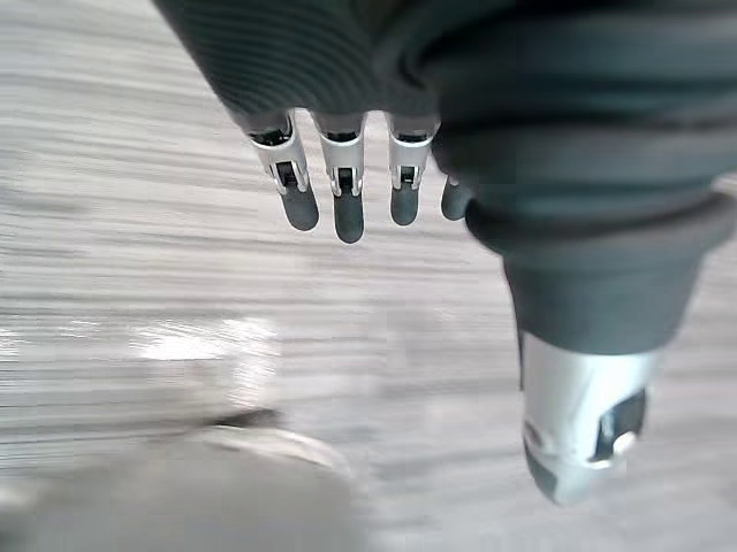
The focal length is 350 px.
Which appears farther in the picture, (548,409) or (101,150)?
(101,150)

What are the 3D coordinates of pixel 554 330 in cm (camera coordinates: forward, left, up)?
(6.0, -3.0, -0.8)

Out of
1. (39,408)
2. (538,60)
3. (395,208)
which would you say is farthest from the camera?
(39,408)

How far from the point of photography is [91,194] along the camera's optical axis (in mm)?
486

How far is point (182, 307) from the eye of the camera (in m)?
0.49

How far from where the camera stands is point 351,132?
0.12 m

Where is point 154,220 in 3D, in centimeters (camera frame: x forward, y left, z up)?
(50.0, 32.1, 9.4)

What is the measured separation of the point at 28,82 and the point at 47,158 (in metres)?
0.12

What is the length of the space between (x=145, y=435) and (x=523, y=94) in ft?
1.88

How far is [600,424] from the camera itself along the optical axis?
62 mm

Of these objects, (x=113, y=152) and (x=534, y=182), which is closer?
(x=534, y=182)

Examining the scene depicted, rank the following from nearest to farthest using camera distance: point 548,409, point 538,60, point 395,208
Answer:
1. point 538,60
2. point 548,409
3. point 395,208

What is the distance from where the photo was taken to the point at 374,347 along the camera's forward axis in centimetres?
55.2

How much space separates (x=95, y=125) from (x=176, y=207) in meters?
0.16

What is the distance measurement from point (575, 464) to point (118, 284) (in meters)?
0.57

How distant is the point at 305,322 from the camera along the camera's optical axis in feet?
1.74

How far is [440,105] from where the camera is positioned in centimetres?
5.8

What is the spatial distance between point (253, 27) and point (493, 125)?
0.139 ft

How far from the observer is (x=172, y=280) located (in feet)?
1.62

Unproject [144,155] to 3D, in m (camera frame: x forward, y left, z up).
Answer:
(0.510, 0.343, 0.190)

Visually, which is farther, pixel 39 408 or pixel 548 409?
pixel 39 408

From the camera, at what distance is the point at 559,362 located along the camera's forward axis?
0.06 m

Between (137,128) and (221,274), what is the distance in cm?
24.9
